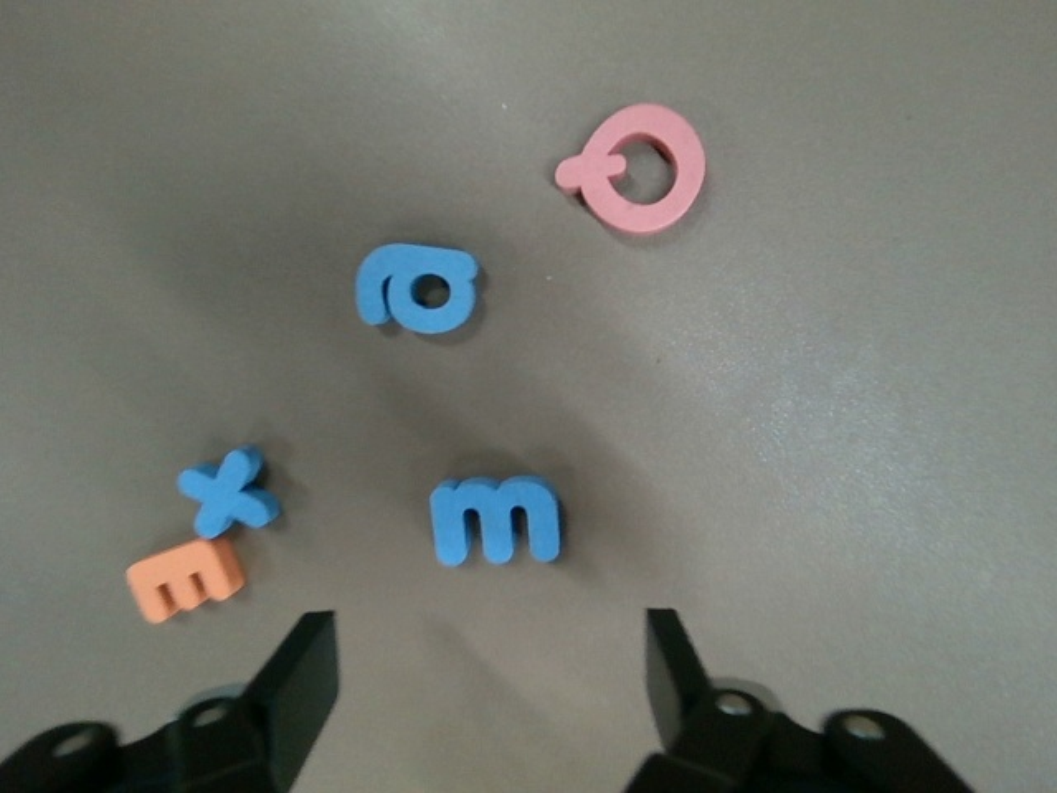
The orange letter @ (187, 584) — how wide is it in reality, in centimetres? approximately 2.0 cm
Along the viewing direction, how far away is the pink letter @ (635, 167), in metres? approximately 0.174 m
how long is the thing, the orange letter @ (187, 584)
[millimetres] approximately 34 mm
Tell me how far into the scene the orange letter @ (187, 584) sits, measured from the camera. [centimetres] approximately 19.5 cm
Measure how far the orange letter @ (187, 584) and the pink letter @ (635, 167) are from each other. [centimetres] approximately 18.1 cm
